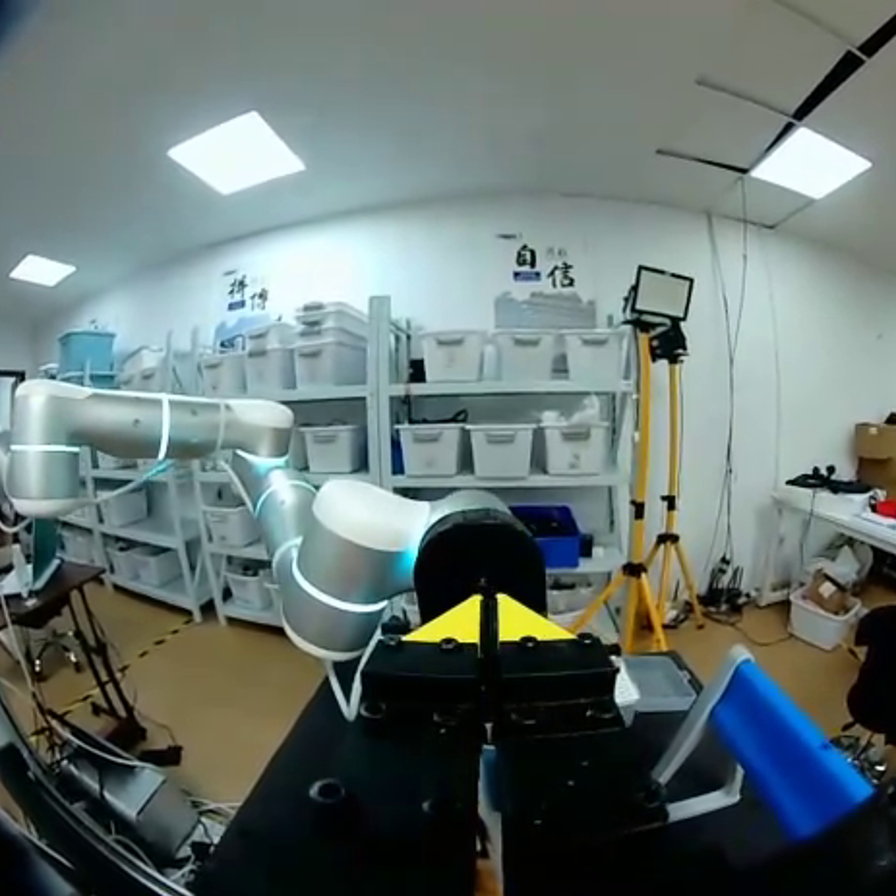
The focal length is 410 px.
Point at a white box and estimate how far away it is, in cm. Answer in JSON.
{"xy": [498, 446], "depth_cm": 172.6}
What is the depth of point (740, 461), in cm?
229.3
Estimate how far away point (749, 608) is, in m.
2.134
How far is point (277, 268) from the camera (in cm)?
230.4
